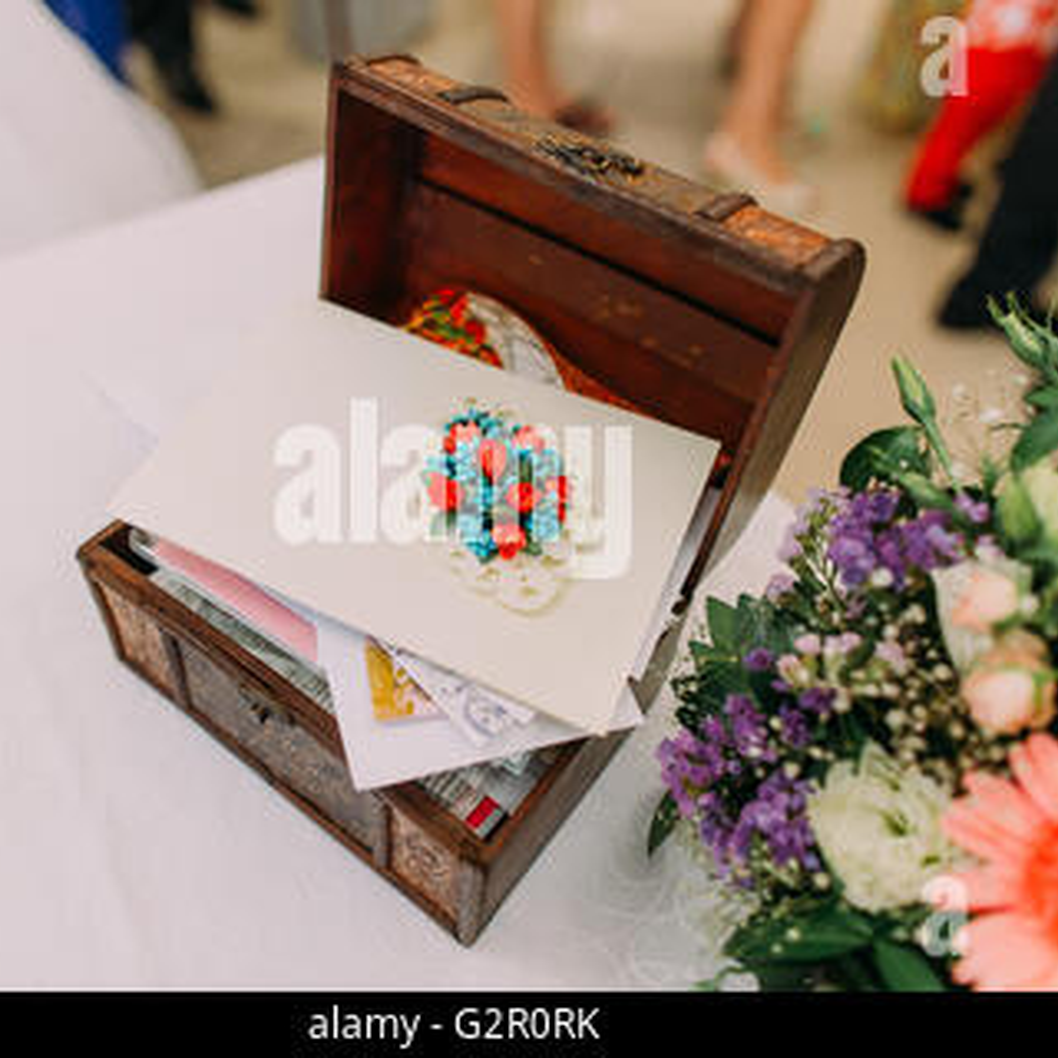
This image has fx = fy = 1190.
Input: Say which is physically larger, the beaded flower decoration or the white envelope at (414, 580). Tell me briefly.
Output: The bigger one is the white envelope.
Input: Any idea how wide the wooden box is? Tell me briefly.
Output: 0.192 m or so.
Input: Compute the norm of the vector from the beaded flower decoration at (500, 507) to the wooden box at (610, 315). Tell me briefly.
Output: Close to 0.106 m.
